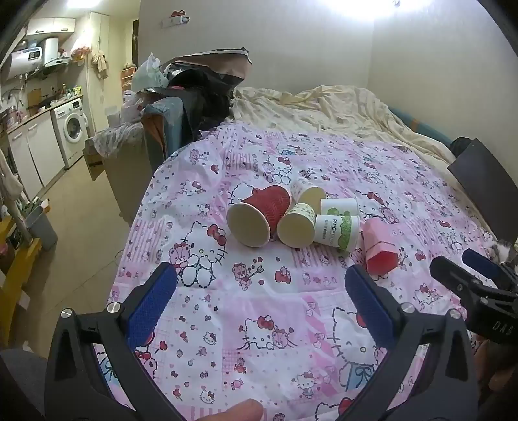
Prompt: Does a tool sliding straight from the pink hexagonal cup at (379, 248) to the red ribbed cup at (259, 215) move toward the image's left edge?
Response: yes

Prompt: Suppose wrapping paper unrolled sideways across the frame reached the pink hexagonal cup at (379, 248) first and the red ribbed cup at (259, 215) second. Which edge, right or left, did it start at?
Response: right

